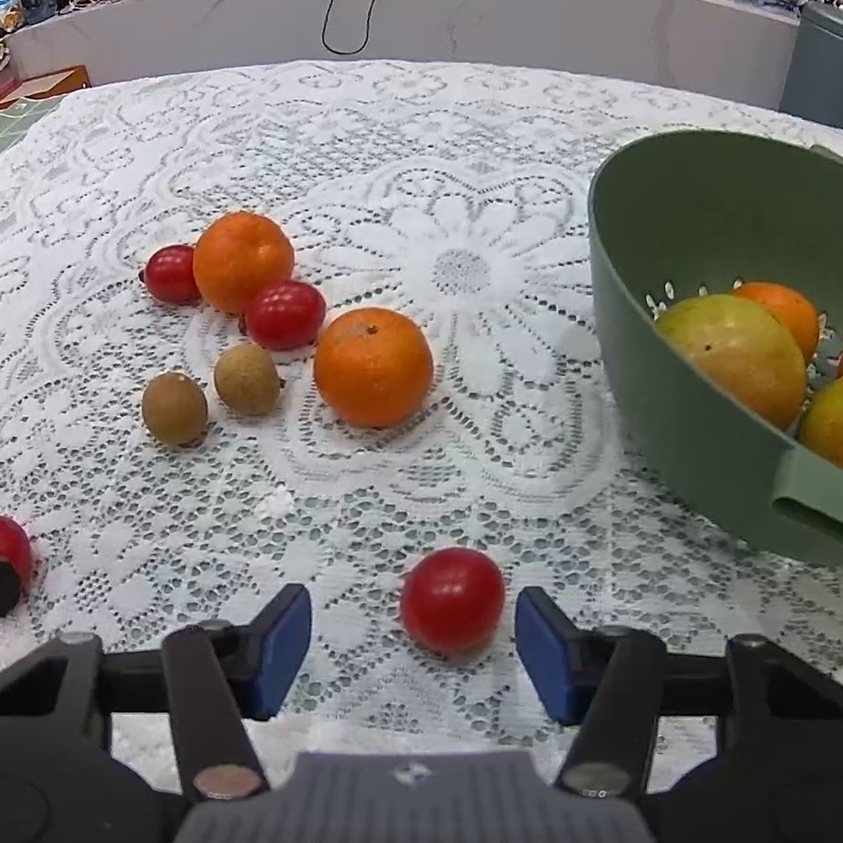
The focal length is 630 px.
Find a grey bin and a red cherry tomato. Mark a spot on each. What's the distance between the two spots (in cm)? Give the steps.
Grey bin: at (842, 51), depth ≈ 99.0 cm
Red cherry tomato: at (454, 591), depth ≈ 17.7 cm
Gap across the image ≈ 138.4 cm
Depth gap = 99.0 - 17.7 = 81.3 cm
Straight-line distance = √(gap across the image² + depth gap²) = √(138.4² + 81.3²) = 160.5 cm
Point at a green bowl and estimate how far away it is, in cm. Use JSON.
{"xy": [692, 211], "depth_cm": 25.4}
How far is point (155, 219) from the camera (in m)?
0.349
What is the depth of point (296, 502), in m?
0.226
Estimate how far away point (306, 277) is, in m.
0.302
